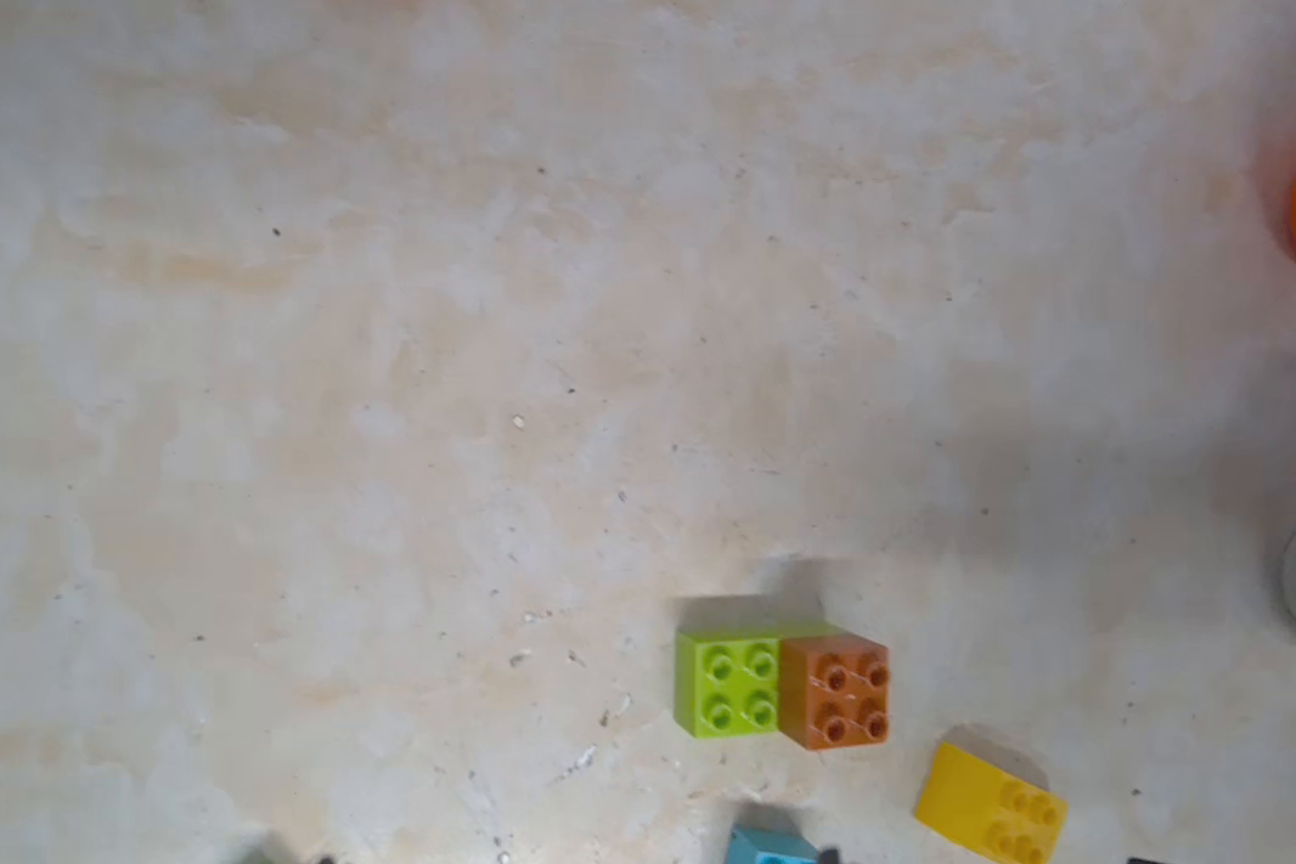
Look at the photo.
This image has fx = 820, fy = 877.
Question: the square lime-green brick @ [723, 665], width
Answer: About 0.04 m.

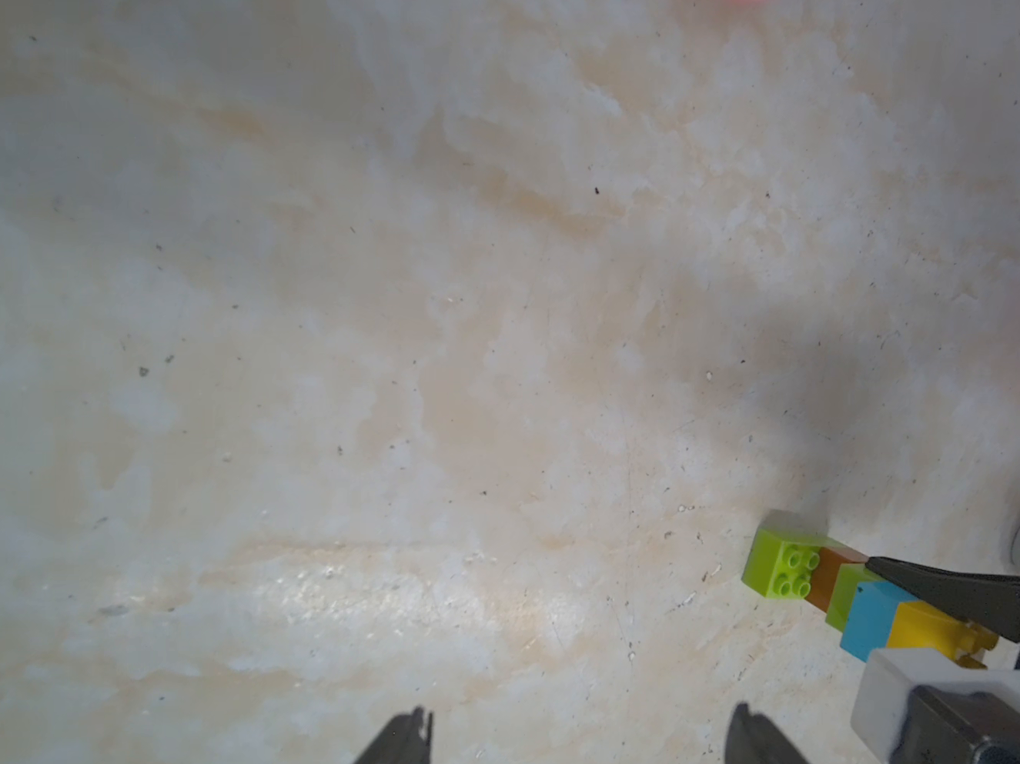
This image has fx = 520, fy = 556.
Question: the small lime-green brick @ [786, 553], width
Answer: About 0.04 m.

